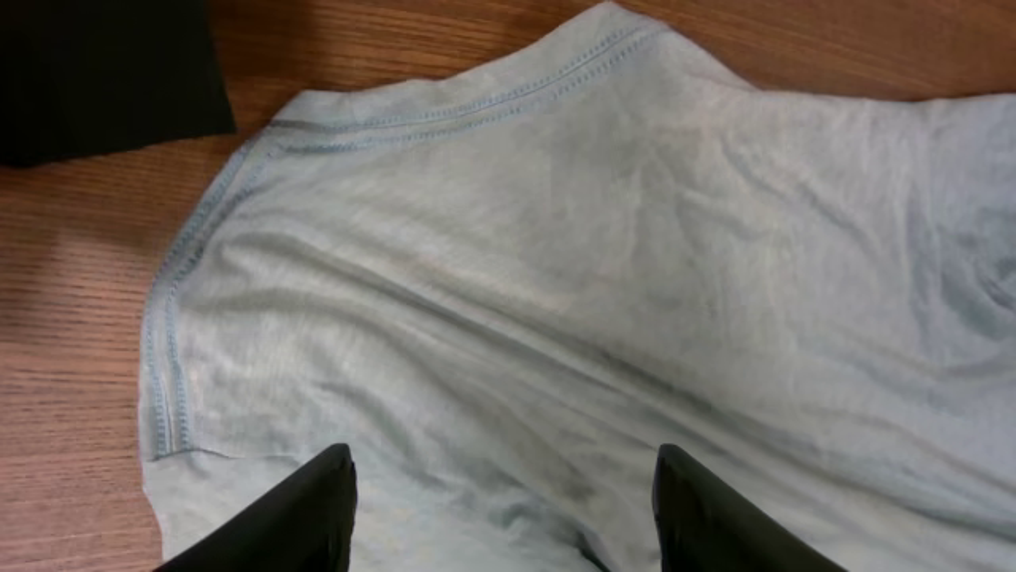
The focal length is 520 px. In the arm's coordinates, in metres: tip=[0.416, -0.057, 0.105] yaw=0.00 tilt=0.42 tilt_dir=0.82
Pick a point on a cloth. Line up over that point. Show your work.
Cloth: at (580, 255)
Spot straight below the gripper: (421, 326)
Offset right in the image: about 0.068 m
Offset up in the image: about 0.028 m
Image right, in the arm's axes = (cos(yaw), sin(yaw)) = (cos(0.00), sin(0.00)) = (1.000, 0.000)
Image up, in the arm's axes = (-sin(yaw), cos(yaw)) = (0.000, 1.000)
Move = offset right * image right + offset up * image up = 0.068 * (1.000, 0.000) + 0.028 * (0.000, 1.000) = (0.068, 0.028) m
Goal = tip + move = (0.416, -0.057) + (0.068, 0.028) = (0.484, -0.029) m
Distance to move = sqrt(0.068^2 + 0.028^2) = 0.074 m
Lined up to begin with (within 0.02 m)? 0.074 >= 0.02, so no
